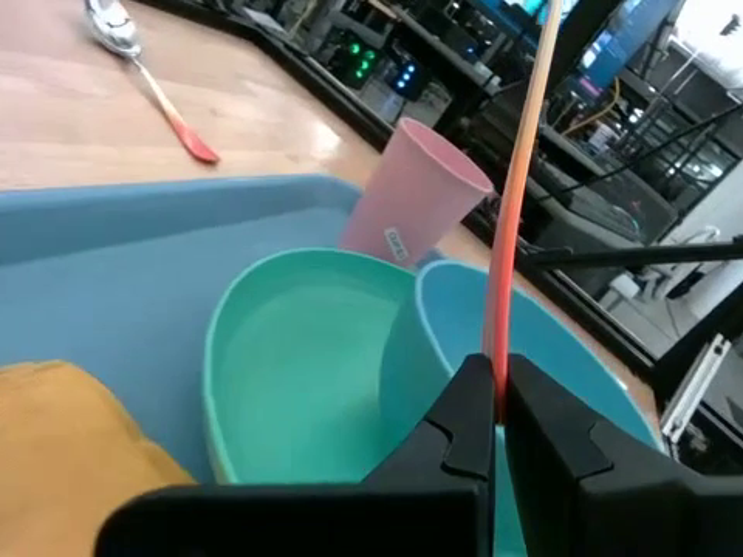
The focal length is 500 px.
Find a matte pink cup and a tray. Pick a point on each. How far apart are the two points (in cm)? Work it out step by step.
Matte pink cup: at (427, 184), depth ~ 32.5 cm
Tray: at (90, 269), depth ~ 21.7 cm
Gap across the image ~ 15.6 cm
Depth gap = 32.5 - 21.7 = 10.8 cm
Total distance = sqrt(gap across the image**2 + depth gap**2) = sqrt(15.6**2 + 10.8**2) = 19.0 cm
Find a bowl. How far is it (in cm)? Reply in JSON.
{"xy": [451, 311], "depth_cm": 26.4}
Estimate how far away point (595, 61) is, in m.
1.67
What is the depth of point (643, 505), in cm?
4.4
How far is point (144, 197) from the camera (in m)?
0.25
